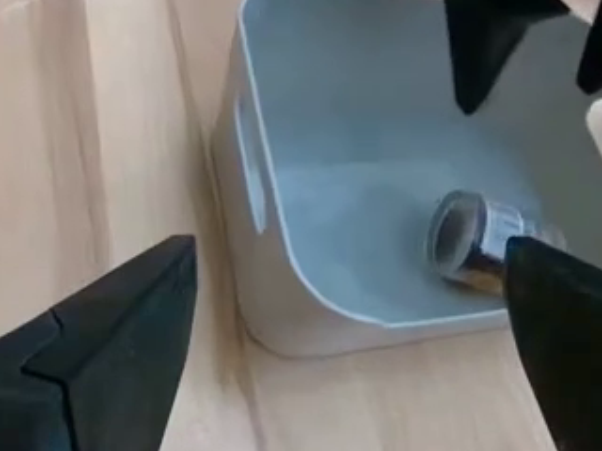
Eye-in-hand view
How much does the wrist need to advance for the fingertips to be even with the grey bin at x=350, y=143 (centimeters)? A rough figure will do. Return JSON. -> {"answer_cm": 20}
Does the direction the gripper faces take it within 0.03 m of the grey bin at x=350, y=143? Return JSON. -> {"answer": false}
